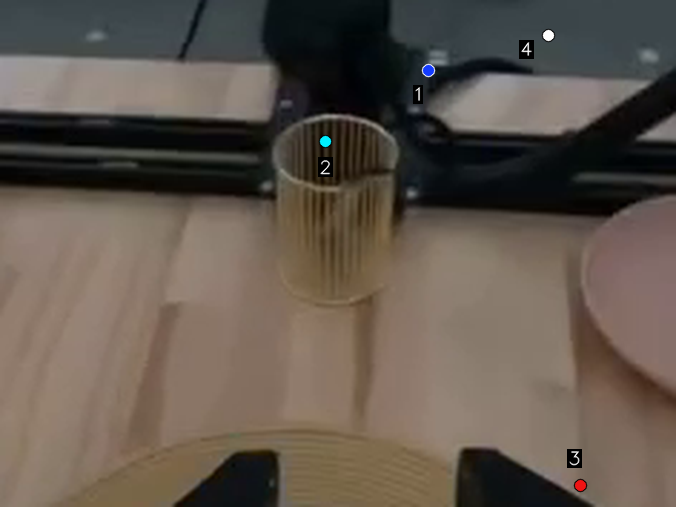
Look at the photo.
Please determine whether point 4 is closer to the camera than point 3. no
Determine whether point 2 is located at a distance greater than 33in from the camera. no
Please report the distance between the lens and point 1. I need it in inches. 30.1in
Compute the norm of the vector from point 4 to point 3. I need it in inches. 86.0in
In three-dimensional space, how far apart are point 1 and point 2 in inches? 6.7in
